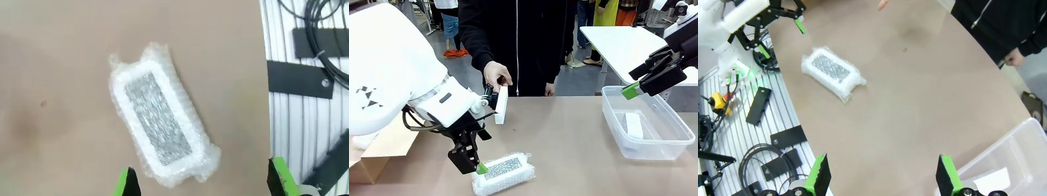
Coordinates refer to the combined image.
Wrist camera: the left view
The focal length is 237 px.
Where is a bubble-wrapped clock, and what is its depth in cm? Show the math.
Pixel: (161, 115)
Endpoints: (131, 64), (190, 175)
Span in the image = sqrt((190 - 131)^2 + (175 - 64)^2) = 126 px
Physical span ≈ 15.2 cm
Distance from the camera = focal length * physical span / span in the image = 237 * 15.2 / 126 = 28.6 cm
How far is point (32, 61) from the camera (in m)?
0.34
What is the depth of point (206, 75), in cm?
31.7
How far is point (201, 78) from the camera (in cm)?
31.8
